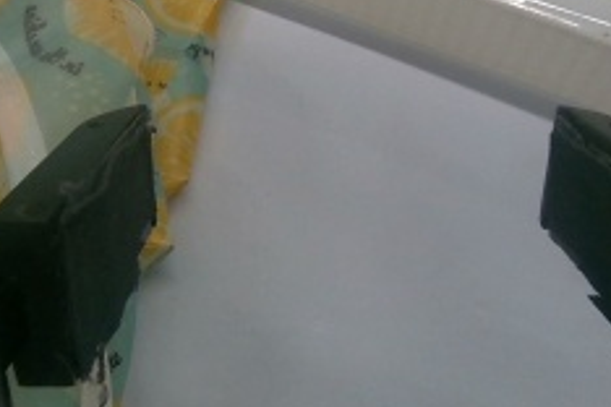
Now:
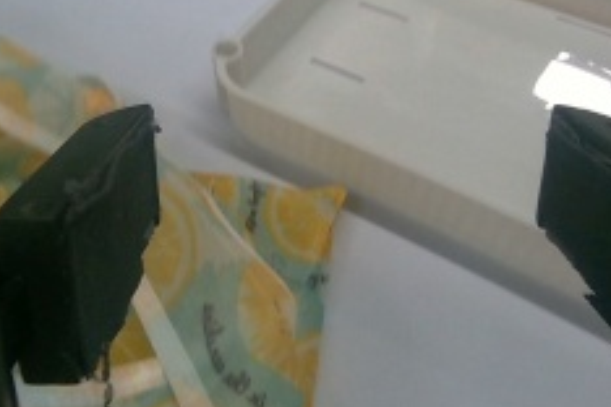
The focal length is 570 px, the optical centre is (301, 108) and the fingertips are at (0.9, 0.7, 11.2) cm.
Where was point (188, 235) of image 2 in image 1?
out of view
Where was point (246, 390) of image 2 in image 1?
[61, 60]
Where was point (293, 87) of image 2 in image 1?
out of view
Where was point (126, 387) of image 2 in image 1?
out of view
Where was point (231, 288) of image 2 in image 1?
out of view
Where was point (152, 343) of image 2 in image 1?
out of view
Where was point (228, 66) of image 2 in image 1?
out of view
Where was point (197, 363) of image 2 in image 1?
[12, 54]
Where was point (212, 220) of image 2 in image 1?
out of view
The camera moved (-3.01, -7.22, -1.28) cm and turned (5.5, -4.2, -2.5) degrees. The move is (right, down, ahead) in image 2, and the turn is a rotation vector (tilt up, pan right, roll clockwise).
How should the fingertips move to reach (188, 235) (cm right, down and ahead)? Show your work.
In image 1: out of view, so can't triangulate
Depth by eye ≈ 17.9 cm
Right of the camera = (x − centre x) × depth / focal length = (188 − 301) × 17.9 / 570 = -3.5 cm
Down from the camera = (y − centre y) × depth / focal length = (235 − 108) × 17.9 / 570 = 4.0 cm
From the fingertips = (right, down, depth) − fingertips = (-3.5, 4.0, 17.9) − (0.9, 0.7, 11.2) = (-4.4, 3.3, 6.7) cm
Would the fingertips close on that exact spot? no
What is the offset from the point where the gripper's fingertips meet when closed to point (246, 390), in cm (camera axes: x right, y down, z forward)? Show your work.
In image 1: (61, 60)
Lens distortion: small
Without the rotation = (61, 60) rotated by (-5.5, 4.2, 2.5) degrees = (111, 106)
Disparity in y = 106 − 390 = -284 px
Pixels from centre = 106 − 108 = -2 px
Depth = (focal length × move down − pixels from centre × move ahead) / disparity = (570 × (-7.22) − (-2) × (-1.28)) / (-284) = (-4115.4 − 2.56) / (-284) = -4117.96 / (-284) = 14.5 cm
Right of the camera = (x − centre x) × depth / focal length = (246 − 301) × 14.5 / 570 = -1.4 cm
Down from the camera = (y − centre y) × depth / focal length = (390 − 108) × 14.5 / 570 = 7.2 cm
From the fingertips = (right, down, depth) − fingertips = (-1.4, 7.2, 14.5) − (0.9, 0.7, 11.2) = (-2.3, 6.5, 3.3) cm
Would the fingertips close on that exact spot? no
